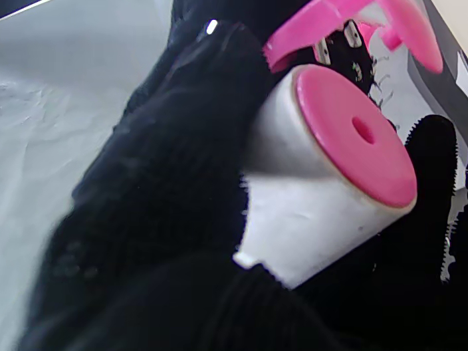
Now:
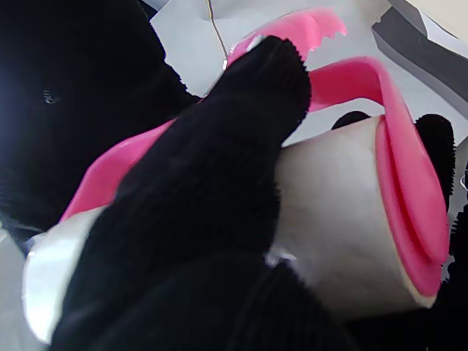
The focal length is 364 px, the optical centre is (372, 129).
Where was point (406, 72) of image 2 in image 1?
[426, 103]
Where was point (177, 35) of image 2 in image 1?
out of view
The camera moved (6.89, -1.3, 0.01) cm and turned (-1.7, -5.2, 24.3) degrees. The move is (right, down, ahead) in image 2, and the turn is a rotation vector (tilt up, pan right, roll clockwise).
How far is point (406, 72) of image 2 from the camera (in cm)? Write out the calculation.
Same point in image 1: (426, 103)
Lens distortion: small
Corrected for the turn = (426, 103) rotated by (1.7, 5.2, -24.3) degrees = (441, 65)
Shift in x = 441 - 406 = 35 px
Pixels from centre = 441 - 372 = 69 px
Depth = (focal length * move right - pixels from centre * move ahead) / shift = (364 * 6.89 - 69 * 0.01) / 35 = (2507.96 - 0.69) / 35 = 2507.27 / 35 = 71.6 cm
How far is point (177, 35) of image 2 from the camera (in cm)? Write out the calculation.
Same point in image 1: out of view, so can't triangulate
Depth ≈ 90.2 cm
